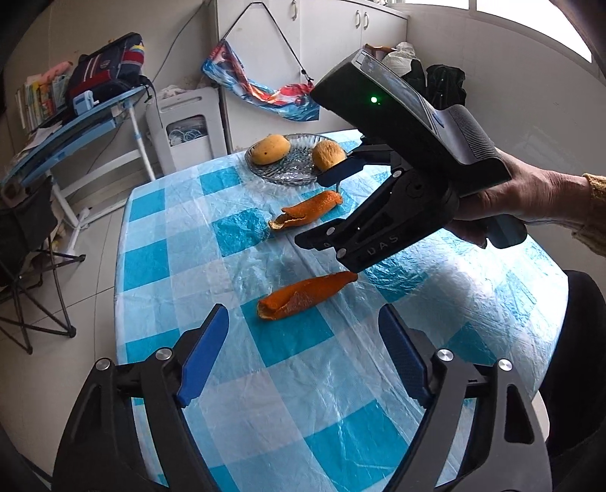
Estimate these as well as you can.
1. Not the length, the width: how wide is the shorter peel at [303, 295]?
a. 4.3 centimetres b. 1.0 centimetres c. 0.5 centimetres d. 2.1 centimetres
d. 2.1 centimetres
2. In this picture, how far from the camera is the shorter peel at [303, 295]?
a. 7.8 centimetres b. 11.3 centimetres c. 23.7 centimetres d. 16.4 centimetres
d. 16.4 centimetres
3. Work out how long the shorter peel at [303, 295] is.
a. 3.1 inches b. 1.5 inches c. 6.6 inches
a. 3.1 inches
